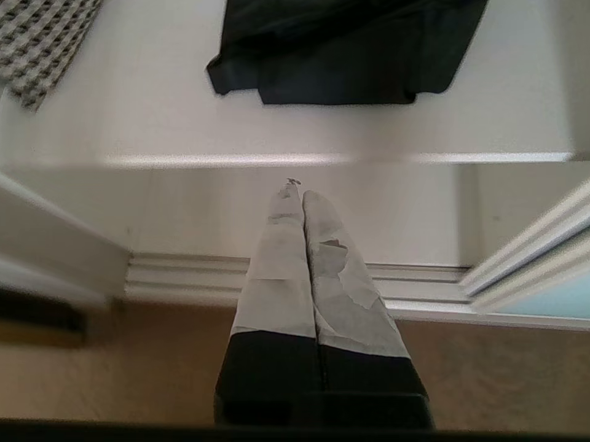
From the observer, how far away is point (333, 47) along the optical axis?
41.6 cm

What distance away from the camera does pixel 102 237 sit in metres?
0.760

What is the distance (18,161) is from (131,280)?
451 mm

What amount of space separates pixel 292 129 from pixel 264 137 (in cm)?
3.4

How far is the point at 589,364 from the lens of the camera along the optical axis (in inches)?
31.96

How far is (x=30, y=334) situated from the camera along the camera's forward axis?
2.528ft

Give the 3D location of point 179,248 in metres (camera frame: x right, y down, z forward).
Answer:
(-0.272, 0.065, 0.913)

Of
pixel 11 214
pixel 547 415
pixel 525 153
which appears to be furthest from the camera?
pixel 547 415

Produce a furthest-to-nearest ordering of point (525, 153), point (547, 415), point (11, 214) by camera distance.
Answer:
point (547, 415) → point (11, 214) → point (525, 153)

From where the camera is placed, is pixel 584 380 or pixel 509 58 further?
pixel 584 380

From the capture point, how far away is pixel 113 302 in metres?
0.869

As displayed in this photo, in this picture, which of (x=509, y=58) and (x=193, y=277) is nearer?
(x=509, y=58)

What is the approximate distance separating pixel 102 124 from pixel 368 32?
1.133 feet

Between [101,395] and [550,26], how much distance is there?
104.7cm

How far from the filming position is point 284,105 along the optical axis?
1.577 feet

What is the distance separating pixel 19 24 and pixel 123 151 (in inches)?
6.93

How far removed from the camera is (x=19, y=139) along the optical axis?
51.3cm

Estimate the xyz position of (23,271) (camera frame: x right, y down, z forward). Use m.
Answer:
(-0.419, 0.077, 0.579)

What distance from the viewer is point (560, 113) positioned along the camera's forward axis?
0.432 meters

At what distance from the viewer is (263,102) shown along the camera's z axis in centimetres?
46.0

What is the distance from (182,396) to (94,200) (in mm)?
470

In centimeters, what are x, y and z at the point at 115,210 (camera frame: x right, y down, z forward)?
(-37.2, -2.1, 79.7)

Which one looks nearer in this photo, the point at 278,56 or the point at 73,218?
the point at 278,56
